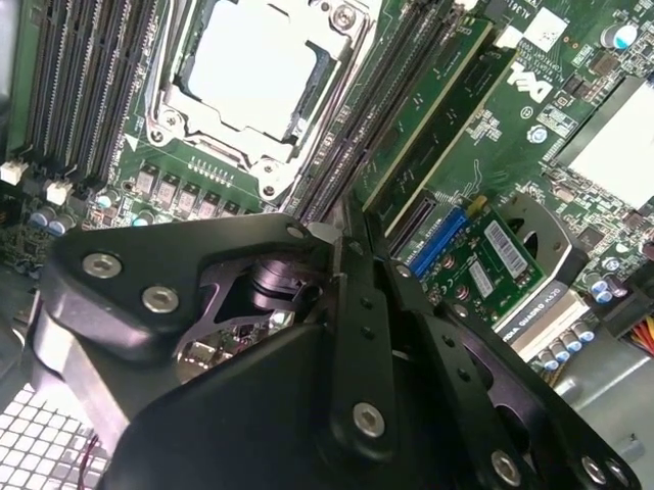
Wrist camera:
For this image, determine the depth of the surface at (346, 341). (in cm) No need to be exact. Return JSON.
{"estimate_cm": 8}
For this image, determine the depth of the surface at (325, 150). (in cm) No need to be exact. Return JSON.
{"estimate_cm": 18}
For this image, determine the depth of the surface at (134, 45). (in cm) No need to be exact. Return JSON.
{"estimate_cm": 16}
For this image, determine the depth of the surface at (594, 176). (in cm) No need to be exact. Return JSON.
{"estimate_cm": 18}
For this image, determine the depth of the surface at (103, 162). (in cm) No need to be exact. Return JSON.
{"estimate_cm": 19}
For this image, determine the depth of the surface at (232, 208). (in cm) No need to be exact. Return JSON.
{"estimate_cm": 20}
